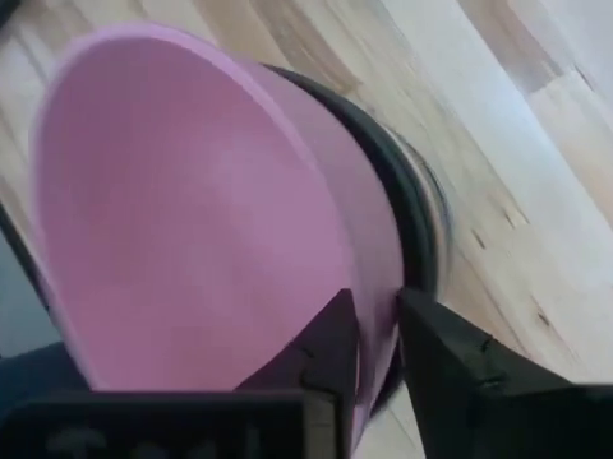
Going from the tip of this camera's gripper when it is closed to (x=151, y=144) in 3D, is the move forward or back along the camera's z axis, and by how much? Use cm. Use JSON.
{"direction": "forward", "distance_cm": 5.9}

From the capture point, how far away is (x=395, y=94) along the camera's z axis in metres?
0.33

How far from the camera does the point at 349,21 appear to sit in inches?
13.16

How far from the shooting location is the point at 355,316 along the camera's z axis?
0.09 meters

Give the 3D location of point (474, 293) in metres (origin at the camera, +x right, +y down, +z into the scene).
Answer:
(0.133, 0.051, 0.318)

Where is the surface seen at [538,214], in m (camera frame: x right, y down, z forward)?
(0.173, -0.011, 0.297)

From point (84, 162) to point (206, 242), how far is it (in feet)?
0.18

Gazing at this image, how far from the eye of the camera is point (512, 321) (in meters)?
0.31

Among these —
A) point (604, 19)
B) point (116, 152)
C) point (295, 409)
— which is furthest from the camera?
point (604, 19)

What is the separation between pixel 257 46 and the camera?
14.39 inches

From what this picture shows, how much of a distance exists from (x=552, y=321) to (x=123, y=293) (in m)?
0.29

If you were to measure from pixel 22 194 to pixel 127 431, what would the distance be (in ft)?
1.78

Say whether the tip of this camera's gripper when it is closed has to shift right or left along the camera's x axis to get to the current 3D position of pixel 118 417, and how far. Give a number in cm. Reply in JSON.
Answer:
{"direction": "left", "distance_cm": 3.4}

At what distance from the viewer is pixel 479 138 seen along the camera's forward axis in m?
0.31

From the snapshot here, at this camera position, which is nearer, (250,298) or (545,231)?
(250,298)

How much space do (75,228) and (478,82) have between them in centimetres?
28.1

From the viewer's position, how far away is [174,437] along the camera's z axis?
3.7 centimetres

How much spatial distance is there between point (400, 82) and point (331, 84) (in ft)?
0.19

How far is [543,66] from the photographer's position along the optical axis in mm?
287

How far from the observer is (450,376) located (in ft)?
0.22

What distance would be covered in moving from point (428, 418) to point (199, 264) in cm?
13.0

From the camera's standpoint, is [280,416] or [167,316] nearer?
[280,416]

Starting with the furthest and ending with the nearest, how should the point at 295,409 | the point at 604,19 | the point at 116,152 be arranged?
the point at 604,19 > the point at 116,152 > the point at 295,409

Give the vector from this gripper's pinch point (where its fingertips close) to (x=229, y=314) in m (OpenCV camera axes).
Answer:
(-0.052, 0.018, 0.076)

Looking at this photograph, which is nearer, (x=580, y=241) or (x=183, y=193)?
(x=183, y=193)

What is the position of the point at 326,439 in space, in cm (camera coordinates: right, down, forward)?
(0.2, 2.3, 4.5)

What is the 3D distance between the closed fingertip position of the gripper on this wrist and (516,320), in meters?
0.25
